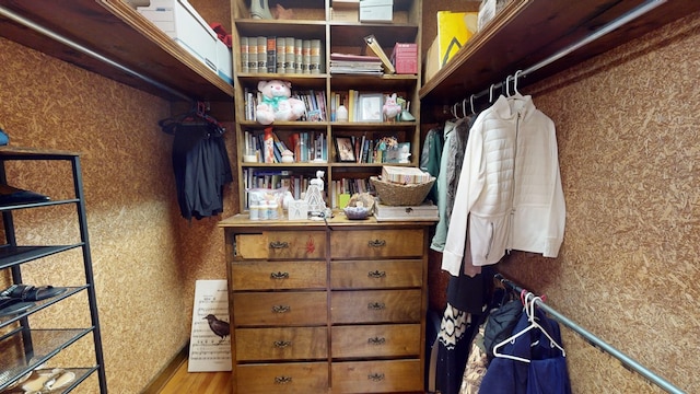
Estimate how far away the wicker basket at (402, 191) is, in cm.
145.1
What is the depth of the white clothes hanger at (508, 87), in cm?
113.5
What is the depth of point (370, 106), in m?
1.786
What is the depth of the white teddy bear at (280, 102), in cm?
167.0
